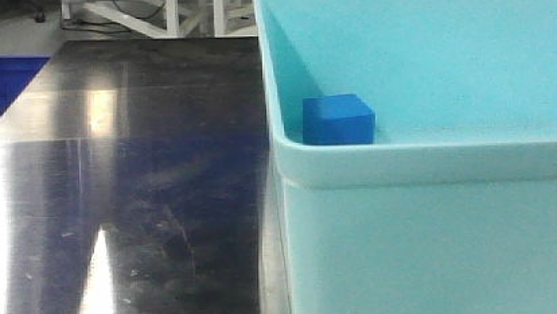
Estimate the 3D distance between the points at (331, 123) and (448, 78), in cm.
10.4
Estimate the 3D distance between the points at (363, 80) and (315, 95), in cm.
3.4
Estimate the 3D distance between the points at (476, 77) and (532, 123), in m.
0.054
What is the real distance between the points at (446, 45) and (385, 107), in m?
0.057
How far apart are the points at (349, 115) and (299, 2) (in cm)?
8.6
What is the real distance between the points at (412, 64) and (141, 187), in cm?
19.2
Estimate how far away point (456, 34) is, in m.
0.435
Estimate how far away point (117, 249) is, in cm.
33.4
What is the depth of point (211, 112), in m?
0.698
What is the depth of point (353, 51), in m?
0.437
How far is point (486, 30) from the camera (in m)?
0.437
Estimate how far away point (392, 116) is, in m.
0.453
